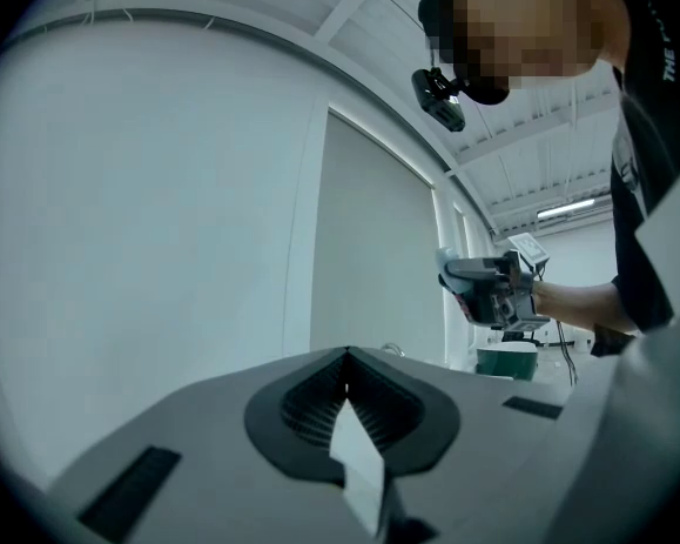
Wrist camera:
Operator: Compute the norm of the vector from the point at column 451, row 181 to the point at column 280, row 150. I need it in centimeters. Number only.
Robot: 234.7
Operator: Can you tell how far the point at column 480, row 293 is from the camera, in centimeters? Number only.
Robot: 22.7
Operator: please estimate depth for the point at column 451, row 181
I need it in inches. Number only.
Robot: 77.8
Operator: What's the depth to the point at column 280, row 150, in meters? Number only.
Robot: 0.610
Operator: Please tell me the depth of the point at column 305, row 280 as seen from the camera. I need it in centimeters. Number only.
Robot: 61.9
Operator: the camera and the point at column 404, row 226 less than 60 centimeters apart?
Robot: No
